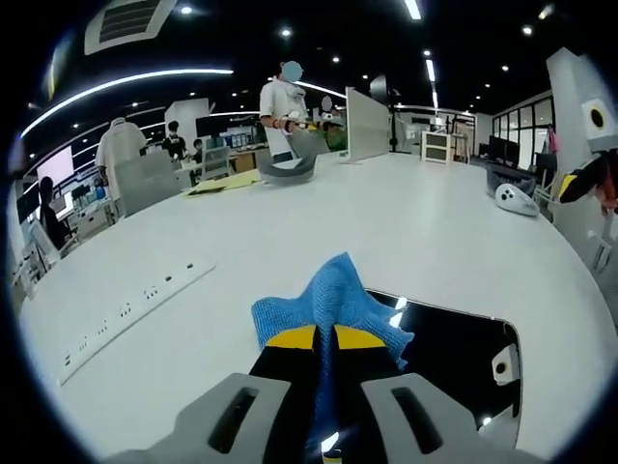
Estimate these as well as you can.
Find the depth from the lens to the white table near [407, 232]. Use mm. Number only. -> 260
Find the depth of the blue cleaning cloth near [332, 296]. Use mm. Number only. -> 133
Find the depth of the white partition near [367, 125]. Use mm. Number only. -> 967
